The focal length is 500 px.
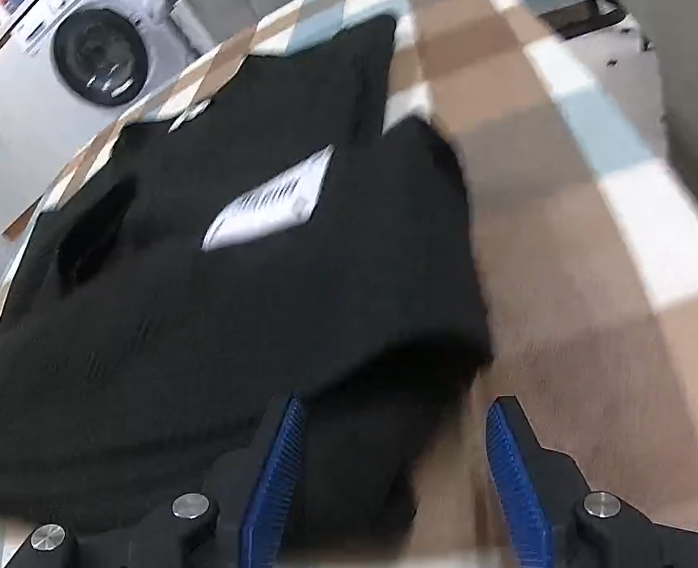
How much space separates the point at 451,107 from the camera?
0.860 feet

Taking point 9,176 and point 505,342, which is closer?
point 505,342

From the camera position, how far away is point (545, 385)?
15.0 cm

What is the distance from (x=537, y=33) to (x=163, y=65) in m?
2.098

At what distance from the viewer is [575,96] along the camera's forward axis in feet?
0.724

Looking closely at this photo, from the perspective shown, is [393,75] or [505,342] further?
[393,75]

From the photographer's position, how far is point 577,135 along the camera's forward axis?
8.09 inches

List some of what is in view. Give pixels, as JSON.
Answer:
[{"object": "white rectangular tag", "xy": [271, 204]}]

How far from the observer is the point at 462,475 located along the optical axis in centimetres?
14.5

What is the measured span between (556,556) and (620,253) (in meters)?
0.130

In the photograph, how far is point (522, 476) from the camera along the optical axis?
0.276ft

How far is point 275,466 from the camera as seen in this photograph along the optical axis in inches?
3.47

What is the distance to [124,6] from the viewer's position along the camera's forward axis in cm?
172.4

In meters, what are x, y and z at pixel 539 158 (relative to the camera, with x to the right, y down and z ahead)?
(0.086, -0.057, 0.208)

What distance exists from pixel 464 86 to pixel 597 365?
190 mm

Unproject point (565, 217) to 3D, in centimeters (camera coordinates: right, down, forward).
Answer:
(8.6, -2.7, 18.3)

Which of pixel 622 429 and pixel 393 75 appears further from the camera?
pixel 393 75
